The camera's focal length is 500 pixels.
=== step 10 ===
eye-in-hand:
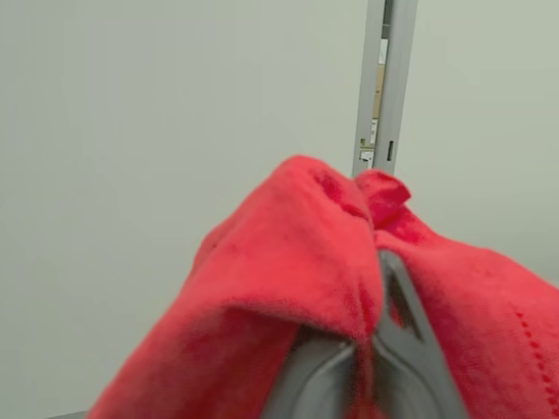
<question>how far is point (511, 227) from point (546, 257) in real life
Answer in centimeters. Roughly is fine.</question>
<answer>16 centimeters</answer>
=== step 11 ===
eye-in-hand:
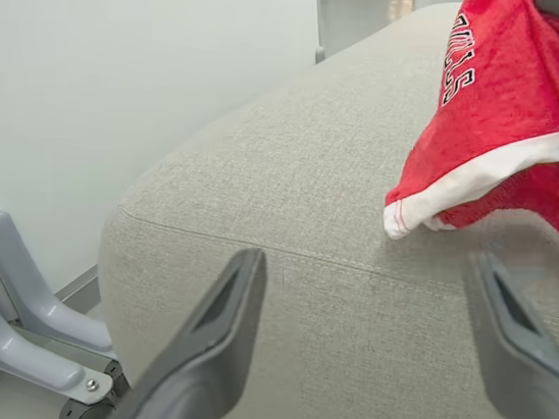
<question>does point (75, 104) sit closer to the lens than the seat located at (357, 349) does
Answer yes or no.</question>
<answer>no</answer>
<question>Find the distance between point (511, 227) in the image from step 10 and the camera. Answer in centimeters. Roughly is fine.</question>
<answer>103 centimeters</answer>
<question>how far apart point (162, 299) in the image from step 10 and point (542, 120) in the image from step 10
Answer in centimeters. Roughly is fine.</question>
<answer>80 centimeters</answer>
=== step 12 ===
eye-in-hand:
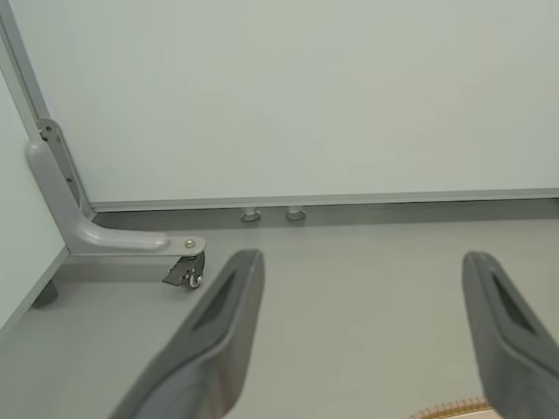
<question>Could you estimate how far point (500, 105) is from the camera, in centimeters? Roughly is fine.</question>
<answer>81 centimeters</answer>
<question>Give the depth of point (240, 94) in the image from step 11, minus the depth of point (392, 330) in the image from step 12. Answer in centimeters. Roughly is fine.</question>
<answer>41 centimeters</answer>
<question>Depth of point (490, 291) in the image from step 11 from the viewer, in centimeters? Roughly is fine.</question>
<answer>10 centimeters</answer>
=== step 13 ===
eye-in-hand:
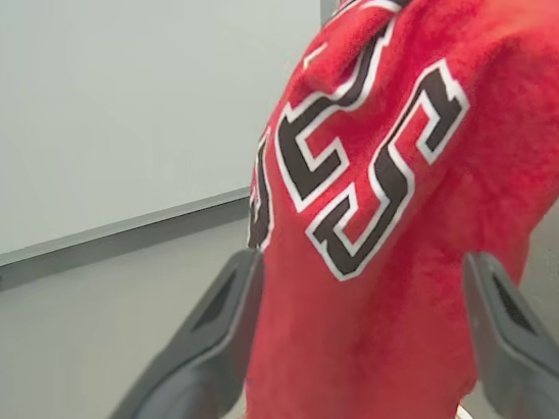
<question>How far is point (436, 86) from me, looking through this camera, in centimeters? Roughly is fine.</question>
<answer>14 centimeters</answer>
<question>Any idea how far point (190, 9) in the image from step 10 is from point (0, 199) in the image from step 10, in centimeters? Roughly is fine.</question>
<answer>35 centimeters</answer>
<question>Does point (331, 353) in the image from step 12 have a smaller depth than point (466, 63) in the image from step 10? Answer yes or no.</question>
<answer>yes</answer>
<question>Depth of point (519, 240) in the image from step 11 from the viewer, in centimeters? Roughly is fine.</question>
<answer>34 centimeters</answer>
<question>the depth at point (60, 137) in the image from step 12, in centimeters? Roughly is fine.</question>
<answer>92 centimeters</answer>
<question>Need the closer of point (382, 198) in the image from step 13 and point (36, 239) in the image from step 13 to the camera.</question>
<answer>point (382, 198) in the image from step 13</answer>
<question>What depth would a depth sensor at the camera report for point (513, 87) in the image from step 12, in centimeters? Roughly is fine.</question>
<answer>79 centimeters</answer>
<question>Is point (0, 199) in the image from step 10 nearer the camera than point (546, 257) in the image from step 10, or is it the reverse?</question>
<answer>point (0, 199) in the image from step 10</answer>
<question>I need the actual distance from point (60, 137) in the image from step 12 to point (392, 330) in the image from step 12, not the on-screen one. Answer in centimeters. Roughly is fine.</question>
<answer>65 centimeters</answer>
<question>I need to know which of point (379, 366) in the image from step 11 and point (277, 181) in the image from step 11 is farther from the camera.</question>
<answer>point (277, 181) in the image from step 11</answer>
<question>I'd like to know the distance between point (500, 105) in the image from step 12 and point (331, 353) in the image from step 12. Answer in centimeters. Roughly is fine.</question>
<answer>49 centimeters</answer>
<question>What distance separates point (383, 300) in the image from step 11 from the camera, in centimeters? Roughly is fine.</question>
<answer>35 centimeters</answer>
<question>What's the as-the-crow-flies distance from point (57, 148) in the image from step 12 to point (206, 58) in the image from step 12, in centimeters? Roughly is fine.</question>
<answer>31 centimeters</answer>
